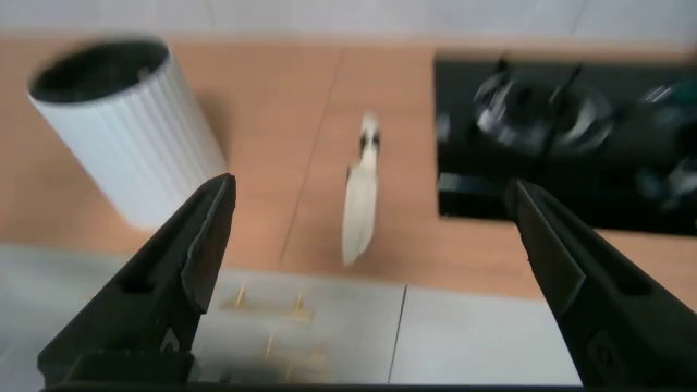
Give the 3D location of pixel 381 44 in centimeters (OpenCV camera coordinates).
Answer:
(7.6, -33.0, 77.8)

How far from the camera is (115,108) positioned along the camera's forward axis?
0.340m

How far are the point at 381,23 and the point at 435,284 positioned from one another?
600 millimetres

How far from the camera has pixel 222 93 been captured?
0.677m

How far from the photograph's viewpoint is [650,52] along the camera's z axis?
0.700 m

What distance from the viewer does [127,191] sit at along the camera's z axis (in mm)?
401

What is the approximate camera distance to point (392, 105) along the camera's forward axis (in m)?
0.628

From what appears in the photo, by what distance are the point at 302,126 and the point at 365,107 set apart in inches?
4.65

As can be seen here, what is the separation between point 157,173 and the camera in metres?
0.406

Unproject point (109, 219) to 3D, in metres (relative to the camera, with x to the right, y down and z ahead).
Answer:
(-0.330, 0.035, 0.492)

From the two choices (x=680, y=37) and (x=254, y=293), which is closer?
(x=254, y=293)

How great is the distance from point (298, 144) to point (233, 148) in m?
0.105

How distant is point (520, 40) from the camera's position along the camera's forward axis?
2.477 ft

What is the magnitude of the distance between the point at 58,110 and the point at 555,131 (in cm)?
62.4

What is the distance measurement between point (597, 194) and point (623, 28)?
0.463 m

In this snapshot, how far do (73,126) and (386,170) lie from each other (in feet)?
1.213

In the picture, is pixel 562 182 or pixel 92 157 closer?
pixel 92 157

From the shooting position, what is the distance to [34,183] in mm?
549

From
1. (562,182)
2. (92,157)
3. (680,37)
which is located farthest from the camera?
(680,37)

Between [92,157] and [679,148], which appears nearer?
[92,157]

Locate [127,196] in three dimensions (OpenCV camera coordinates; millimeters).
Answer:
(-251, 2, 406)

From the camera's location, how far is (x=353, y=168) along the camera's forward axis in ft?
1.693

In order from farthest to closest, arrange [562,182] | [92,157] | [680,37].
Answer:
1. [680,37]
2. [562,182]
3. [92,157]
